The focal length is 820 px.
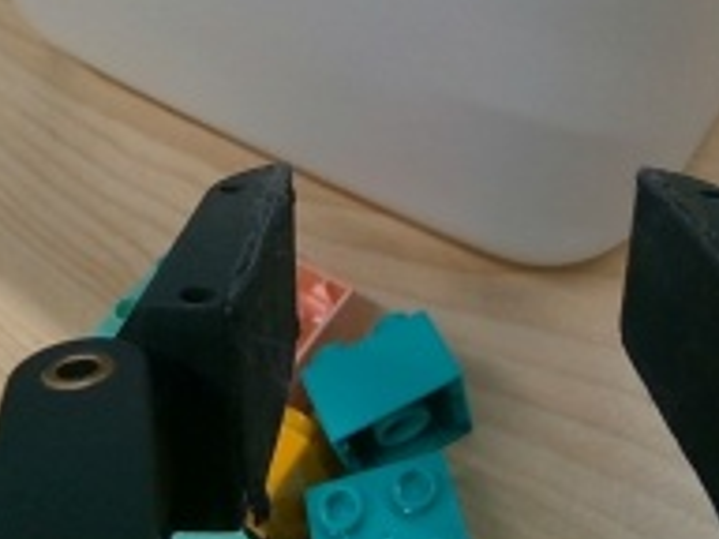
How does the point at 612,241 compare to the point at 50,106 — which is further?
the point at 50,106

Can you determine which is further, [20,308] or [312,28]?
[20,308]

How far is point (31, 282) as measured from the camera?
0.833ft

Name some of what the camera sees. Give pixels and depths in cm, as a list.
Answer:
- teal brick [402,394]: 17.7 cm

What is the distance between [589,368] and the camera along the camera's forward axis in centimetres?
20.3

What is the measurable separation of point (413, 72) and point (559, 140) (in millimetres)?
34

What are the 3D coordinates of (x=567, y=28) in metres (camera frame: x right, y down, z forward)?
(0.037, -0.042, 0.139)

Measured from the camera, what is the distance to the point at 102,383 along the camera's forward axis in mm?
69

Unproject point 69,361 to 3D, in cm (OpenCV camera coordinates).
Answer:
(-2.5, 0.8, 7.2)

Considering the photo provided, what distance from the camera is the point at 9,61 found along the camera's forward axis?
0.317 meters

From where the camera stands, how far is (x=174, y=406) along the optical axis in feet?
0.255

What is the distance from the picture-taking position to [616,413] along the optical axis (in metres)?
0.196

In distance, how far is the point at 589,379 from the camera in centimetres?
20.2

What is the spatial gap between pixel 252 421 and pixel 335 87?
0.405 feet

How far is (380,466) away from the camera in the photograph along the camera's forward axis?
18.8 cm

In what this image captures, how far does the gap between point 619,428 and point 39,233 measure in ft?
0.607

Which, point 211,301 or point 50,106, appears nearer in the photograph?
point 211,301
